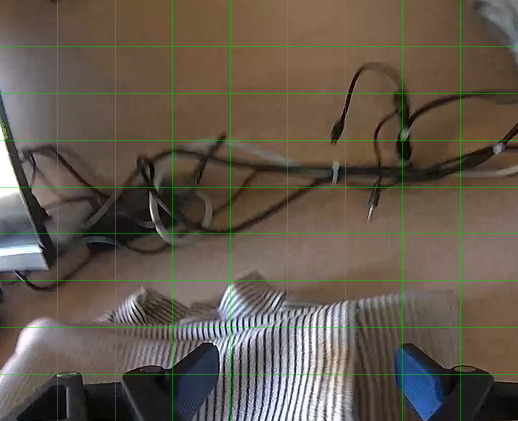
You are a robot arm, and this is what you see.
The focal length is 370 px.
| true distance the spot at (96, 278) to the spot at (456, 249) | 0.335 meters |
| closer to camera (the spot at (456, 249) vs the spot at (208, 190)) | The spot at (456, 249) |
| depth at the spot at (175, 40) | 0.342 meters |
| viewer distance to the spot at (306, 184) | 0.354 meters |
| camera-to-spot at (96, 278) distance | 0.359 meters |
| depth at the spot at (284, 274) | 0.288 meters |
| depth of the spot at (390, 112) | 0.321 meters |
